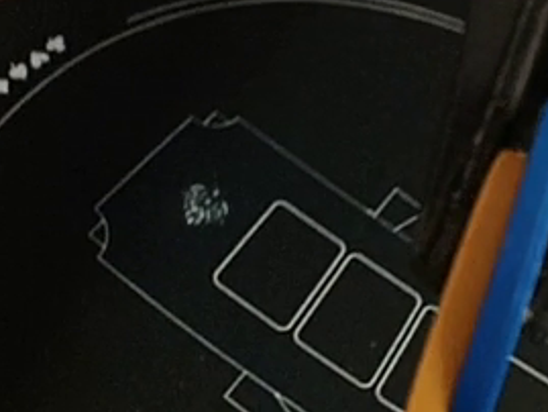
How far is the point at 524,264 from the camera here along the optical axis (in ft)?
0.257

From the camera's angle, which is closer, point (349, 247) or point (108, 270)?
point (108, 270)

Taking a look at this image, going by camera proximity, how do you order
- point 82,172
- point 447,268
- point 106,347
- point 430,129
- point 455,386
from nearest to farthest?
1. point 455,386
2. point 447,268
3. point 106,347
4. point 82,172
5. point 430,129

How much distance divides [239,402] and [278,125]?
0.119m

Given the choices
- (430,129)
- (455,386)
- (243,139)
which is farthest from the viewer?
(430,129)

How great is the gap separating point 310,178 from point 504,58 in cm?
18.8

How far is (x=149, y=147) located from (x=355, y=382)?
11.8 centimetres

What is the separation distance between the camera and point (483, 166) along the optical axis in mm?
98

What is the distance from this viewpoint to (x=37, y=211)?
0.803 ft

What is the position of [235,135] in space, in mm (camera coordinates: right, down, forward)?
(-16, -29, 282)

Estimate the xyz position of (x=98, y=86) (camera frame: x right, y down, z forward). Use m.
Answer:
(-0.074, -0.048, 0.278)

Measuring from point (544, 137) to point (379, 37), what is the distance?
0.262 meters

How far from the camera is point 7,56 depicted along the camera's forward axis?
0.901ft

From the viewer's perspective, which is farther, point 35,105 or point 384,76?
point 384,76

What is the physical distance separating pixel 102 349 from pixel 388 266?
113 mm

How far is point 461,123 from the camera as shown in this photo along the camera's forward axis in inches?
3.84

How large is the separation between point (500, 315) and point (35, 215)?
0.201 meters

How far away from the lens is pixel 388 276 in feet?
0.862

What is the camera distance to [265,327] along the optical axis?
0.794 feet

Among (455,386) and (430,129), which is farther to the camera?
(430,129)

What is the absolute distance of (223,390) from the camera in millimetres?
227

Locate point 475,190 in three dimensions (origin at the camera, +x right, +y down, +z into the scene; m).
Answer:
(0.030, -0.002, 0.100)

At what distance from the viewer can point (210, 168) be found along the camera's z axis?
10.66 inches
